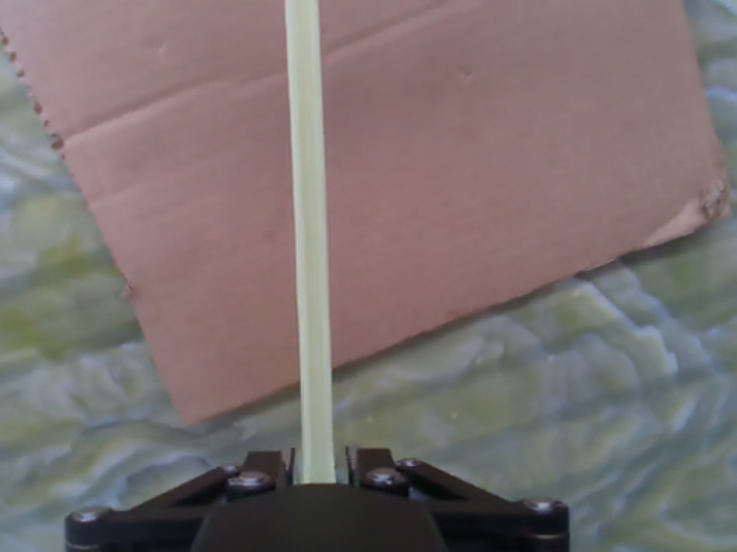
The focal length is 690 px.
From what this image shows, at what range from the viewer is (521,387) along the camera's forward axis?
1.228 feet

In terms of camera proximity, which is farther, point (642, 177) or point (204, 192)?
point (642, 177)

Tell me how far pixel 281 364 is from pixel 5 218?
0.490ft

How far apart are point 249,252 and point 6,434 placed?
0.158 metres

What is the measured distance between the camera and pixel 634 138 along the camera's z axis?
1.122ft

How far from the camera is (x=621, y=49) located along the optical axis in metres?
0.331

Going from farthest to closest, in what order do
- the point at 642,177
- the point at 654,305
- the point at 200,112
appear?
the point at 654,305, the point at 642,177, the point at 200,112

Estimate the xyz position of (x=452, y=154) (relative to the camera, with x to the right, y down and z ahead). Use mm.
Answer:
(40, -58, 333)

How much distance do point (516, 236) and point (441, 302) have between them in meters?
0.049

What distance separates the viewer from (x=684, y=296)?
37.1cm

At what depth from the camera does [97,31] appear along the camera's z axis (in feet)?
0.984

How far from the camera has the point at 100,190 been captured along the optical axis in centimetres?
31.8

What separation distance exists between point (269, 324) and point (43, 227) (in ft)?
0.384

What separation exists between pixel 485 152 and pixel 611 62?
71 mm

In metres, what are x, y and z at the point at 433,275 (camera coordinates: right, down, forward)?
(0.032, 0.000, 0.345)

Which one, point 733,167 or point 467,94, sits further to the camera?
point 733,167

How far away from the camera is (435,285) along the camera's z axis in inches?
13.64

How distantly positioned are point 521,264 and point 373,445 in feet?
0.405

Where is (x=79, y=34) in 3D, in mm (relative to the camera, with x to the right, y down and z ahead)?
(-127, -106, 300)

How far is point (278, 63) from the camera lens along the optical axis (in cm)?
31.2

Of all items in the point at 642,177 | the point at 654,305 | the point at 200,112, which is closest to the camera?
the point at 200,112

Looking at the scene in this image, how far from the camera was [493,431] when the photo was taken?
0.379 m
